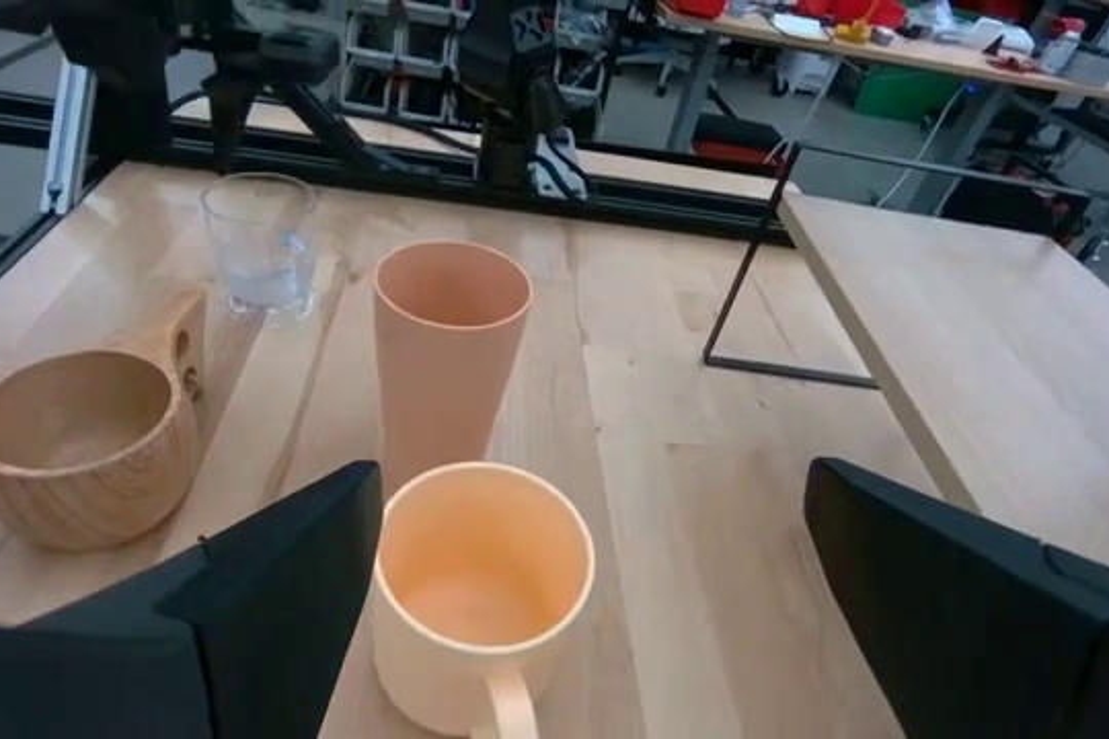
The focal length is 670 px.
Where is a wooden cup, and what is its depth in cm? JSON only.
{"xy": [111, 428], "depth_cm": 35.6}
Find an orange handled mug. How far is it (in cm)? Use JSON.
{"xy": [487, 545], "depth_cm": 30.7}
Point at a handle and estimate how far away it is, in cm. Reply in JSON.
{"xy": [163, 339], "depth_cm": 35.0}
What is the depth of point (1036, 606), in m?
0.063
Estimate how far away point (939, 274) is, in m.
0.379
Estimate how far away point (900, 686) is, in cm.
8.3
